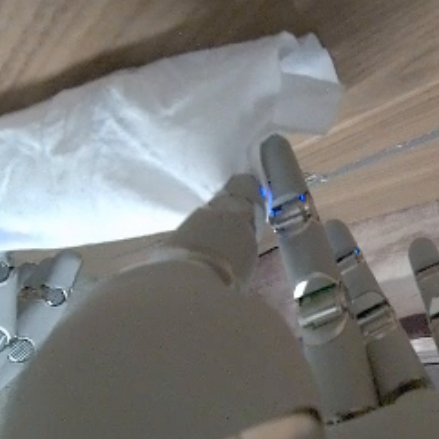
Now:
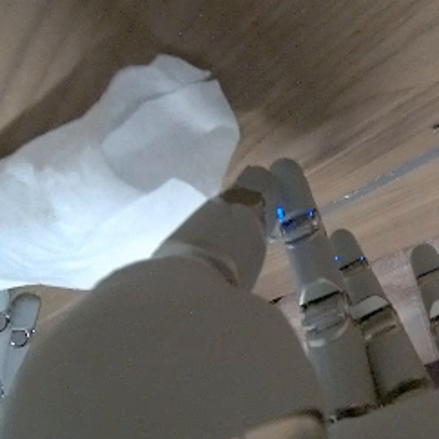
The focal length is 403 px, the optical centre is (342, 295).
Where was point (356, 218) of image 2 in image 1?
[401, 167]
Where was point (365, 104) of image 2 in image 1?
[436, 69]
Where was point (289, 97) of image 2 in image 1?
[375, 59]
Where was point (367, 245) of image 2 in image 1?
[405, 193]
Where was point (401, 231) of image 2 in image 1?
out of view
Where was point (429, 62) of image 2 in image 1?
out of view
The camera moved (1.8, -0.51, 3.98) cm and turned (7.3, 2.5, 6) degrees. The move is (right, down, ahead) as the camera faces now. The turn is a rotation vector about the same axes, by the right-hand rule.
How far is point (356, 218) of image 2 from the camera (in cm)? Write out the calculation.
Same point in image 1: (401, 167)
Lens distortion: small, but non-square pixels can throw off triangulation
Depth by eye ~ 34.2 cm
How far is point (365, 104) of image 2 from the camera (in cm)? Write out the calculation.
Same point in image 1: (436, 69)
Lens distortion: small, but non-square pixels can throw off triangulation
Depth by eye ~ 17.5 cm
